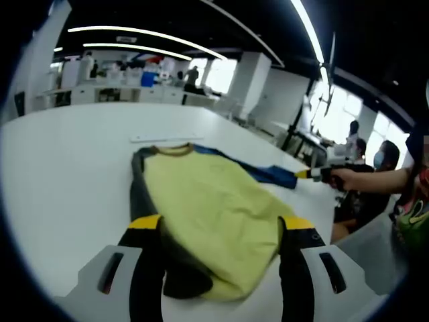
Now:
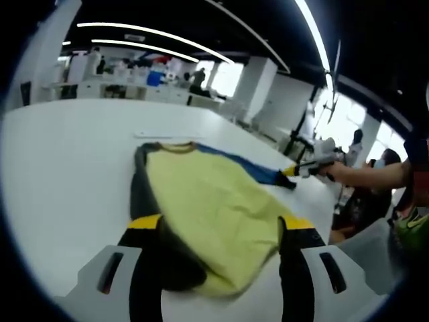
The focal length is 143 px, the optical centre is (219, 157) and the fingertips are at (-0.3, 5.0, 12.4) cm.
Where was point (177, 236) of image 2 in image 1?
[177, 241]
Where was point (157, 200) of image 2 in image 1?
[157, 206]
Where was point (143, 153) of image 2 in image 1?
[140, 159]
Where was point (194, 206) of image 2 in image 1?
[195, 211]
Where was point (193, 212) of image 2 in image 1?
[194, 216]
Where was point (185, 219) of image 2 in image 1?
[186, 224]
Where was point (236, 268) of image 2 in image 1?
[240, 272]
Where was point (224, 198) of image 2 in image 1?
[224, 199]
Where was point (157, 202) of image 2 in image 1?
[157, 209]
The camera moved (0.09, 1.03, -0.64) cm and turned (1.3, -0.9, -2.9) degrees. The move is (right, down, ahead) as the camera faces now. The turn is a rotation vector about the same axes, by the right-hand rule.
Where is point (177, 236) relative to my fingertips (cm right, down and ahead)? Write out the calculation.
Same point in image 1: (177, 241)
Lens distortion: too large to triangulate
Depth ≈ 16.3 cm
Right of the camera ≈ -5.6 cm
Down from the camera ≈ 10.4 cm
Offset = (right, down, depth) − fingertips = (-5.6, 10.4, 16.3) − (-0.3, 5.0, 12.4) = (-5.3, 5.4, 3.9) cm
Between the fingers? no
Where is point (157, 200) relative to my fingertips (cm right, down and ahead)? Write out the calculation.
Same point in image 1: (157, 206)
Lens distortion: too large to triangulate
Depth ≈ 20.8 cm
Right of the camera ≈ -10.0 cm
Down from the camera ≈ 6.9 cm
Offset = (right, down, depth) − fingertips = (-10.0, 6.9, 20.8) − (-0.3, 5.0, 12.4) = (-9.7, 1.9, 8.4) cm
Between the fingers? no
